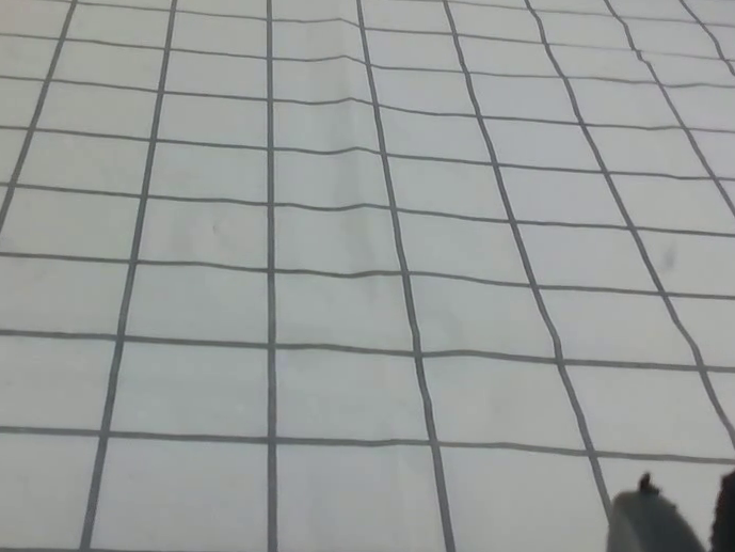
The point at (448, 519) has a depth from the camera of ten inches.
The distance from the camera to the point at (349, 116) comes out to seventeen inches.
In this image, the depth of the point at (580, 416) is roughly twelve inches.
